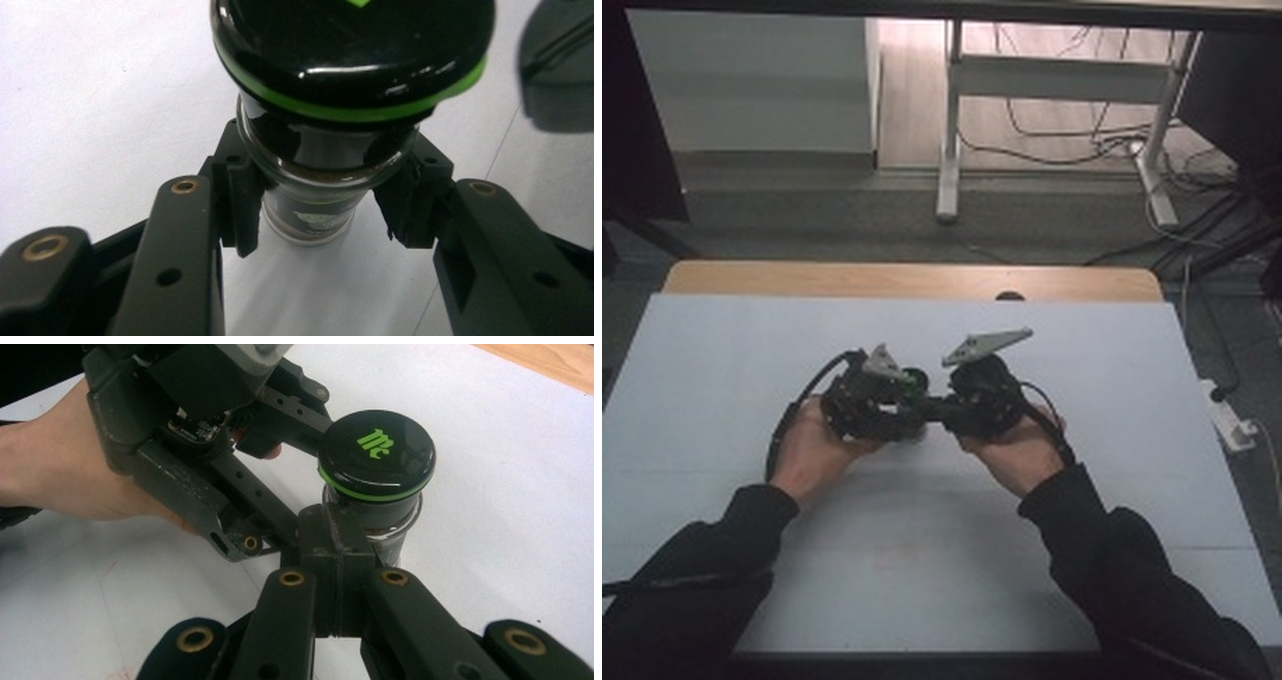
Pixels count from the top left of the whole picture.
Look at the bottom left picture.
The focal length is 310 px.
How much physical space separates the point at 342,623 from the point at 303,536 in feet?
0.083

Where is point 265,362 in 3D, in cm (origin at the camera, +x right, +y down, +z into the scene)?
(-0.7, -3.4, 6.9)

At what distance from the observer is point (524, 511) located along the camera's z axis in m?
0.199

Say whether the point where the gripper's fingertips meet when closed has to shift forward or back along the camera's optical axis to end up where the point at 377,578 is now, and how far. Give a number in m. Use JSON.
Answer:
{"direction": "back", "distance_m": 0.041}

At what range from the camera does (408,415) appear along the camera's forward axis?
258 millimetres

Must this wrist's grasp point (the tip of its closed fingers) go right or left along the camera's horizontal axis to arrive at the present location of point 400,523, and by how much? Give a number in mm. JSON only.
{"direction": "right", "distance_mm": 28}

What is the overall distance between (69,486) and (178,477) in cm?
7.5

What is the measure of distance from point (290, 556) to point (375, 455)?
0.044 meters

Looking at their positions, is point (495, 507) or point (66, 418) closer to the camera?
point (66, 418)

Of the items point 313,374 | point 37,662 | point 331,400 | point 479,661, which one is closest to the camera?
point 479,661

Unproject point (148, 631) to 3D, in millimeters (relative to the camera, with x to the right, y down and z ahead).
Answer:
(-93, 76, 192)

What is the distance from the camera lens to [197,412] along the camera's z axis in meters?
0.093

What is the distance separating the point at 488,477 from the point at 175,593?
0.232m

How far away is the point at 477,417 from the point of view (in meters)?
0.246

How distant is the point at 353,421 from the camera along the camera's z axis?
0.368 ft

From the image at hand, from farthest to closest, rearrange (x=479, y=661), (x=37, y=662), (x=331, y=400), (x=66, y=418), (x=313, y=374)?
1. (x=313, y=374)
2. (x=331, y=400)
3. (x=37, y=662)
4. (x=66, y=418)
5. (x=479, y=661)

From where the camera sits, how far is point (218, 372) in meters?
0.072

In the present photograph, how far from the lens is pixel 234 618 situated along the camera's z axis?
0.619 ft

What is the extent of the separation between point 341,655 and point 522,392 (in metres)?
0.258

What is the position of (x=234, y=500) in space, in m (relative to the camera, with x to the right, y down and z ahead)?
(-0.023, -0.004, 0.115)

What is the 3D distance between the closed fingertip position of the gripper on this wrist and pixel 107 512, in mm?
104

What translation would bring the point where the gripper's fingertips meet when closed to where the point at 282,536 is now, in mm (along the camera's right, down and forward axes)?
(-14, 3, 3)

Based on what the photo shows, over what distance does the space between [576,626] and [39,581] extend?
344 millimetres

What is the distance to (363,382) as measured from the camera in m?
0.288

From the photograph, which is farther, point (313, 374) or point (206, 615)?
point (313, 374)

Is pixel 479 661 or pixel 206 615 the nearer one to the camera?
pixel 479 661

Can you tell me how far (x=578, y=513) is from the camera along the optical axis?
7.60 inches
